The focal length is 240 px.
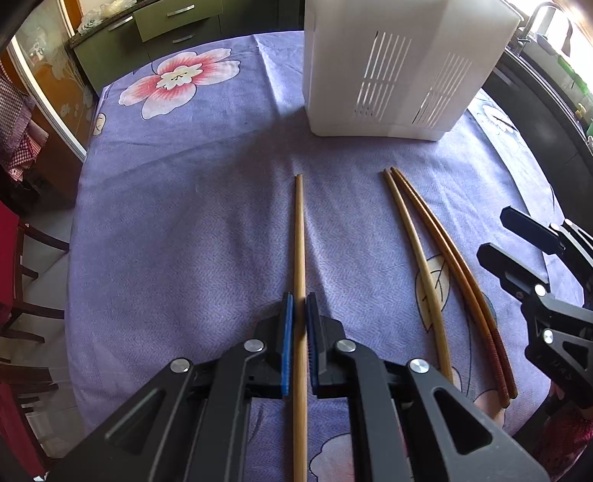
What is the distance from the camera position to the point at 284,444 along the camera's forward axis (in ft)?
0.320

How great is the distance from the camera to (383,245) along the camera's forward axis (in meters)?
0.142

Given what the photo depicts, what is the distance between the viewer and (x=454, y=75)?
0.343 ft

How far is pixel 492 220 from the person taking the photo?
15.4 cm

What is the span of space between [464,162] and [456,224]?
0.077 m

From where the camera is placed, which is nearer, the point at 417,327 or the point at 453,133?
the point at 417,327

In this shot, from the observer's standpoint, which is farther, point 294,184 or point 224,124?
point 224,124

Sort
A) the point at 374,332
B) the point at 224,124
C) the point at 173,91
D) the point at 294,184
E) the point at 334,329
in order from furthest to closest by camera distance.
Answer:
the point at 173,91 → the point at 224,124 → the point at 294,184 → the point at 374,332 → the point at 334,329

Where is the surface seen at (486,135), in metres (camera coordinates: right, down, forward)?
(0.235, -0.132, 0.199)

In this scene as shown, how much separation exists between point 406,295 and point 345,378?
0.083 meters

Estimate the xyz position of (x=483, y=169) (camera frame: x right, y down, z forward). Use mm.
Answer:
(189, -73, 175)

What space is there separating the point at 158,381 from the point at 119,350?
94 millimetres

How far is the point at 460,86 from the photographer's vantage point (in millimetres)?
112

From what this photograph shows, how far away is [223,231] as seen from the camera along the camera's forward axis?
0.467ft

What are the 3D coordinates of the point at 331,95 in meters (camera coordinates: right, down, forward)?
(0.023, -0.095, 0.132)

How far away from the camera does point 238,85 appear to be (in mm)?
199

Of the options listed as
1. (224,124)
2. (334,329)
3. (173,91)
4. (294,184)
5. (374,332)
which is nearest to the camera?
(334,329)

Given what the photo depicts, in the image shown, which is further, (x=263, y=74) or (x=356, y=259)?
(x=263, y=74)

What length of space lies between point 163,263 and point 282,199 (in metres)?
0.088

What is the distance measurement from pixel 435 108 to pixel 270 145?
0.443 feet

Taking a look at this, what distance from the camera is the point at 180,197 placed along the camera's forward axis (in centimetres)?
15.0

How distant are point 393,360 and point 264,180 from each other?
141 millimetres

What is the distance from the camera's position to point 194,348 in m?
0.116
